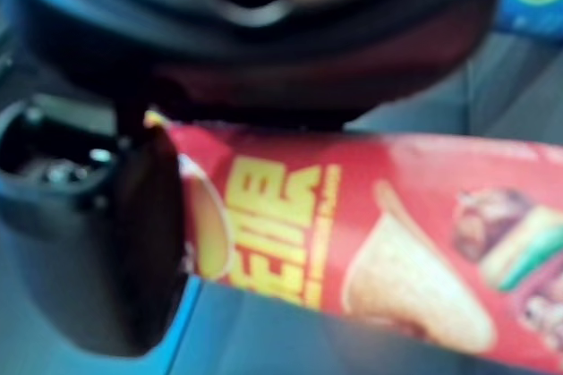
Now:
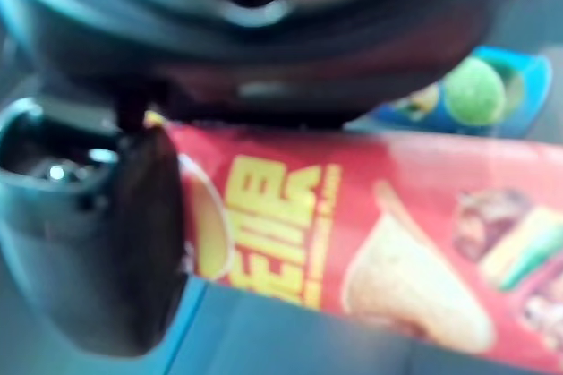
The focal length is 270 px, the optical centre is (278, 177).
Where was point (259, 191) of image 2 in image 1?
moved
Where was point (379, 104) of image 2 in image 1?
on the gripper
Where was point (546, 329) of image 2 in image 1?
moved
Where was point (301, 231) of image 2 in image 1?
moved
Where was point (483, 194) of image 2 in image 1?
moved
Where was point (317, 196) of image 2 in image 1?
moved
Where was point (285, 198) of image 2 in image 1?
moved
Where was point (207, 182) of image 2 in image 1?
moved
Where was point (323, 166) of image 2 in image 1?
moved
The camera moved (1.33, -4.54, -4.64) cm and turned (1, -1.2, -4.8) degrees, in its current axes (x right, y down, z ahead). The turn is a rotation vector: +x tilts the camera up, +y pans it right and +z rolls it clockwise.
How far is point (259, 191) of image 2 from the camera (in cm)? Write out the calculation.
Same point in image 1: it moved, so can't triangulate
Depth by eye ≈ 7.8 cm
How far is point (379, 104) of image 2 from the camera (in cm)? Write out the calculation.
Same point in image 1: it moves with the camera, so can't triangulate
Depth by eye ≈ 6.8 cm
